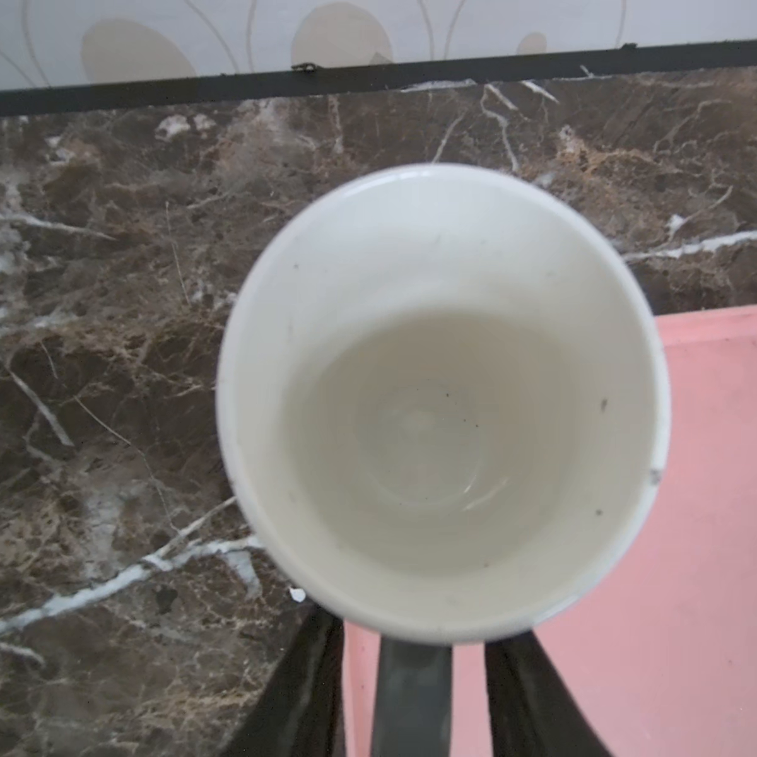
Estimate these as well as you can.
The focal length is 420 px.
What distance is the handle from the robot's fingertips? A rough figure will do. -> 20 mm
